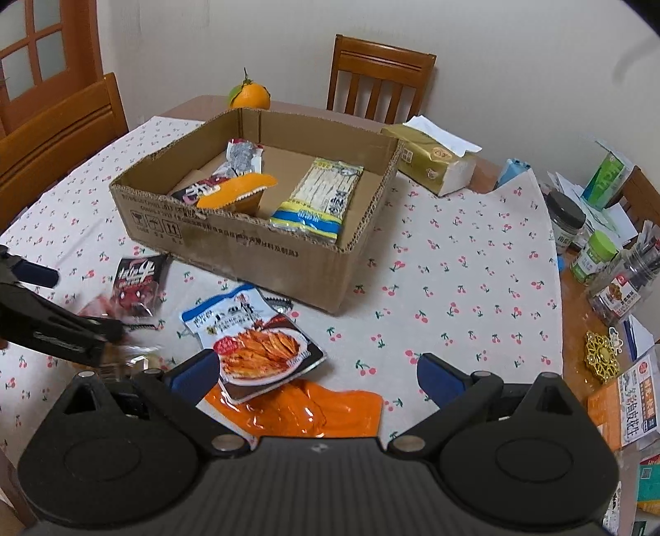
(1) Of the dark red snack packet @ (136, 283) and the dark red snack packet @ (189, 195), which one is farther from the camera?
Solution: The dark red snack packet @ (189, 195).
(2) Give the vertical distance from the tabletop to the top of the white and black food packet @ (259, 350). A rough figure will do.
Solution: Approximately 4 cm.
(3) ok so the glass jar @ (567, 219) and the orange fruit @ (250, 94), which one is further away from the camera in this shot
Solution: The orange fruit.
